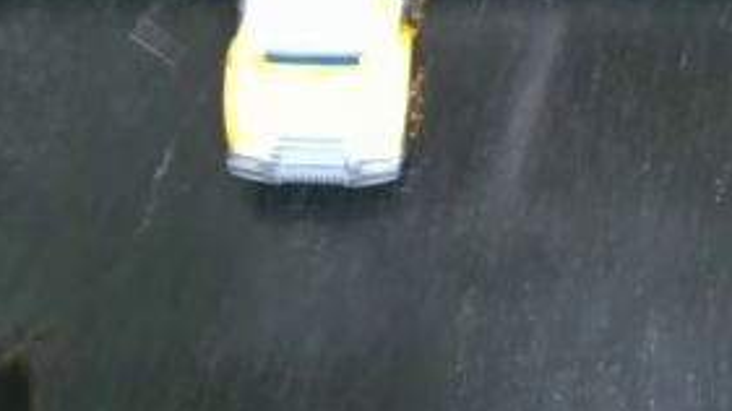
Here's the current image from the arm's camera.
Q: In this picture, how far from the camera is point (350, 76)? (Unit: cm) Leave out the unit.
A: 26.4
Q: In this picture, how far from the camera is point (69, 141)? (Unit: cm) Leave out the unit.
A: 30.9
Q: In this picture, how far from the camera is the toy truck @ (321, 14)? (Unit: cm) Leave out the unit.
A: 24.8
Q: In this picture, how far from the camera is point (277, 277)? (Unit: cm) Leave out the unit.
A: 28.9
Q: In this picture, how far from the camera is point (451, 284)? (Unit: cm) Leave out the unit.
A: 28.7
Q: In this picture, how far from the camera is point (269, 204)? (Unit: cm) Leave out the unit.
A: 29.9
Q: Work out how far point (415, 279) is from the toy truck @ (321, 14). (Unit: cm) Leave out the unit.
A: 9.6
